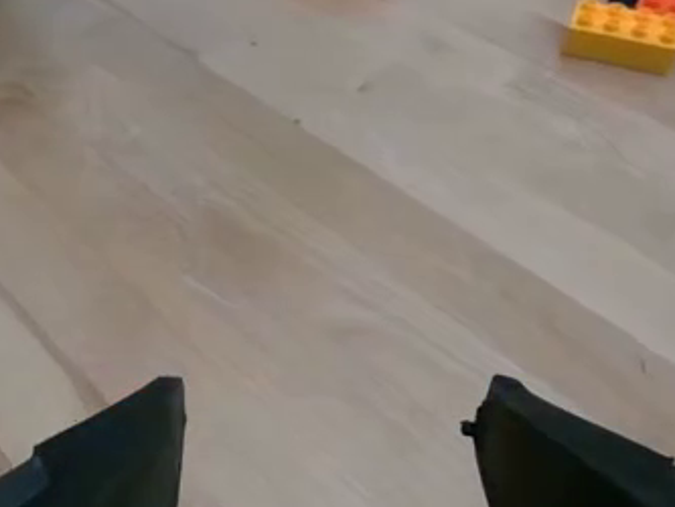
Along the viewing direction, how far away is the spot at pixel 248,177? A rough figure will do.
37 cm.
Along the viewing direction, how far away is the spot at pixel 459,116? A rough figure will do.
40 cm.
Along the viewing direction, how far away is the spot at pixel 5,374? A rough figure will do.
29 cm.
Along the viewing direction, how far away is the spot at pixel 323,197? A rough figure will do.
36 cm.
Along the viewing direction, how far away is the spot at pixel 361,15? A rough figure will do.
46 cm.
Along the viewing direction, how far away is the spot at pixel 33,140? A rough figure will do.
38 cm.
